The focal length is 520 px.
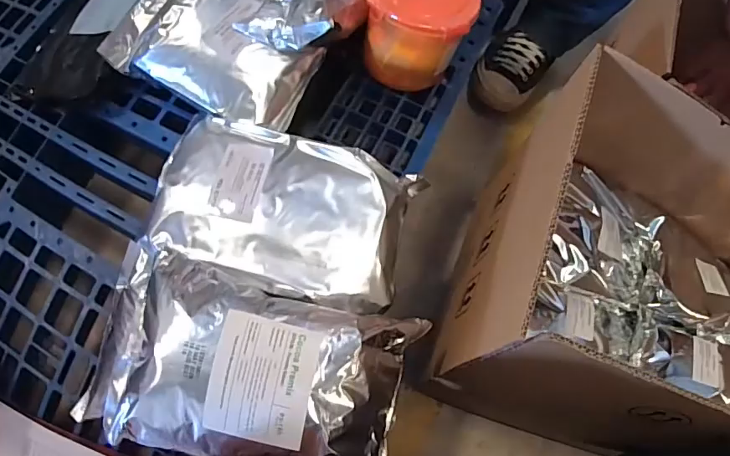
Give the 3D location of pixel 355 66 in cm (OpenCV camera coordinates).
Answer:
(-1.7, -21.0, 65.1)

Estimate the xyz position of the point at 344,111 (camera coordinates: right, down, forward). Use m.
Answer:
(-0.028, -0.145, 0.636)

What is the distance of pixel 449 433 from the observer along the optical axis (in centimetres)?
64.9

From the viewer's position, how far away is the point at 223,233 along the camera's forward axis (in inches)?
18.37

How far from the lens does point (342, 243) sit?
47.5 cm

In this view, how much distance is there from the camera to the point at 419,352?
0.657 metres

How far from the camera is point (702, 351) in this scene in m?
0.482

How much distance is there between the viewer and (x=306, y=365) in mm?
390

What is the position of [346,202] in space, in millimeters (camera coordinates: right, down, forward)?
(-18, -24, 486)

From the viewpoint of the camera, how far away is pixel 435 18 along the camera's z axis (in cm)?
57.4

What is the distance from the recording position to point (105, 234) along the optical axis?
27.51 inches

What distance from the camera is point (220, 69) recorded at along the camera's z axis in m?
0.537
